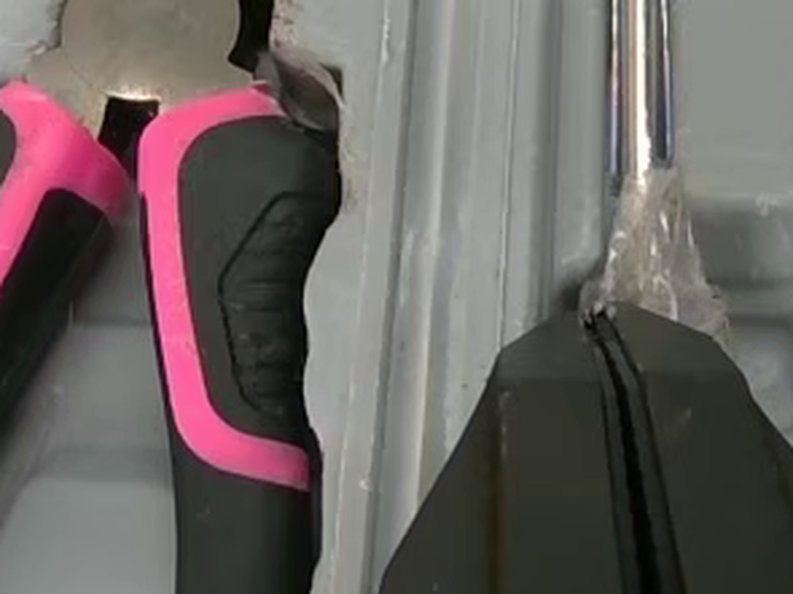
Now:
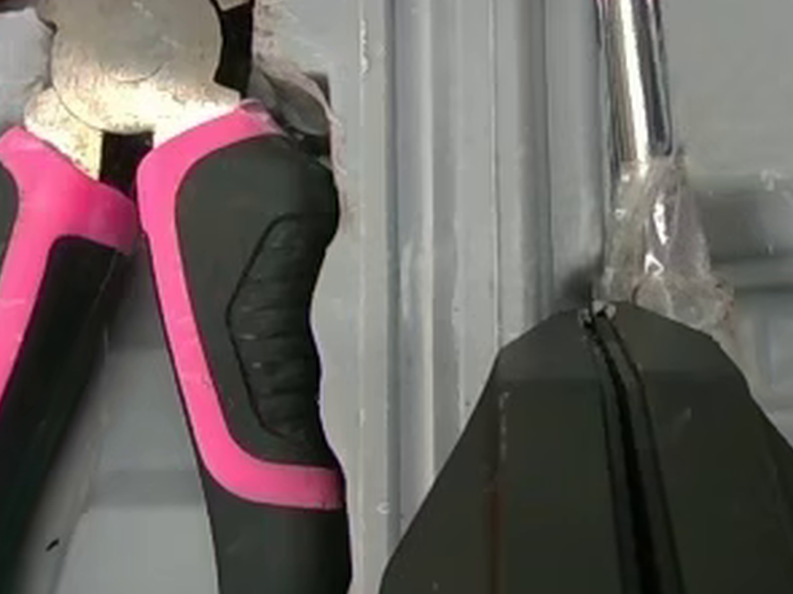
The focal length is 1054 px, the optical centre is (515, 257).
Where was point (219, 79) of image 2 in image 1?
[233, 59]
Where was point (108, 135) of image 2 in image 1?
[112, 100]
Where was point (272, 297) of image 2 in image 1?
[267, 270]
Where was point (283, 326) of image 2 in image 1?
[274, 301]
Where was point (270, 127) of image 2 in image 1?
[278, 111]
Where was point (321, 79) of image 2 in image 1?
[335, 70]
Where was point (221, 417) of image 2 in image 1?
[202, 383]
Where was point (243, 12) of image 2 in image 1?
out of view
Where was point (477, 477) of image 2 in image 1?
on the gripper
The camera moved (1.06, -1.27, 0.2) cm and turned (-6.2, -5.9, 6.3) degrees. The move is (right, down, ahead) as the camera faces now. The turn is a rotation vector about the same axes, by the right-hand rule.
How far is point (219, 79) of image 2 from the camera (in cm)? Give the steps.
In image 1: (233, 59)
Lens distortion: small
Corrected for the turn = (233, 59) rotated by (6.2, 5.9, -6.3) degrees = (315, -29)
Shift in y = -29 - 79 = -108 px
Pixels from centre = -29 - 257 = -286 px
Depth = (focal length · move down - pixels from centre · move ahead) / shift = (1054 · (-1.27) - (-286) · 0.2) / (-108) = (-1338.58 - (-57.2)) / (-108) = -1281.38 / (-108) = 11.9 cm
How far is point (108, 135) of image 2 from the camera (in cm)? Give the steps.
In image 1: (112, 100)
Lens distortion: small
Corrected for the turn = (112, 100) rotated by (6.2, 5.9, -6.3) degrees = (205, 28)
Shift in y = 28 - 135 = -107 px
Pixels from centre = 28 - 257 = -229 px
Depth = (focal length · move down - pixels from centre · move ahead) / shift = (1054 · (-1.27) - (-229) · 0.2) / (-107) = (-1338.58 - (-45.8)) / (-107) = -1292.78 / (-107) = 12.1 cm
